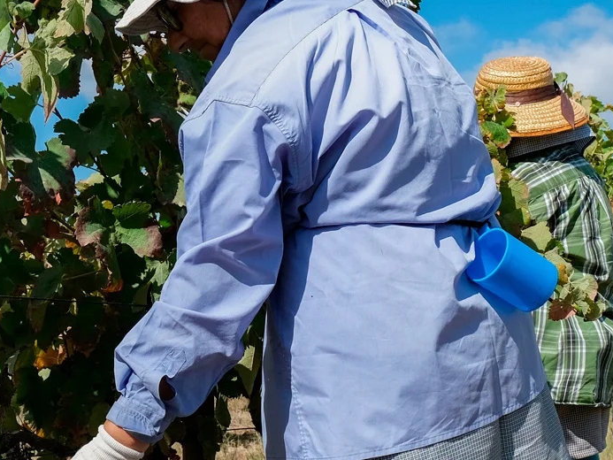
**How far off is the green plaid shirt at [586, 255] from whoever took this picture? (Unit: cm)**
I'd estimate 413.6 cm.

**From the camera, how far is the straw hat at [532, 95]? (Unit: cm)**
Estimated at 462.3 cm.

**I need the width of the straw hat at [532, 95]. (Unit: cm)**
roughly 32.7 cm

